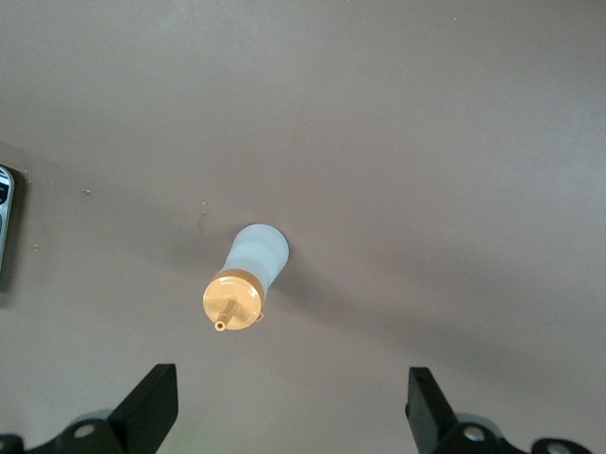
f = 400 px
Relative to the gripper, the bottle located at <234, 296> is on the left.
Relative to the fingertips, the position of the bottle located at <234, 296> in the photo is higher.
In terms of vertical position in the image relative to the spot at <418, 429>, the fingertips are further up.
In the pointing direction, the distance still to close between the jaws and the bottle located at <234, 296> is 19cm.
